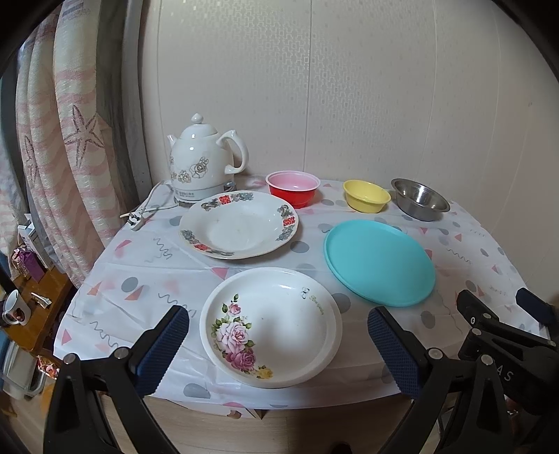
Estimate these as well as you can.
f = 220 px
Seen from the camera, the white rose-print plate near x=271, y=326 lies at a depth of 237mm.
Seen from the camera, the white floral kettle near x=201, y=166 lies at a depth of 393mm.
Seen from the camera, the turquoise plate near x=379, y=256 lies at a depth of 335mm.
Seen from the camera, pixel x=146, y=147 lies at a depth of 499mm.
Seen from the camera, pixel x=288, y=274 lies at a depth of 274mm.
Seen from the camera, pixel x=222, y=78 lies at a depth of 408mm.
The vector from pixel x=288, y=274 to the turquoise plate near x=379, y=256 has a length of 171mm.
Pixel x=255, y=379 lies at roughly 172mm from the camera.
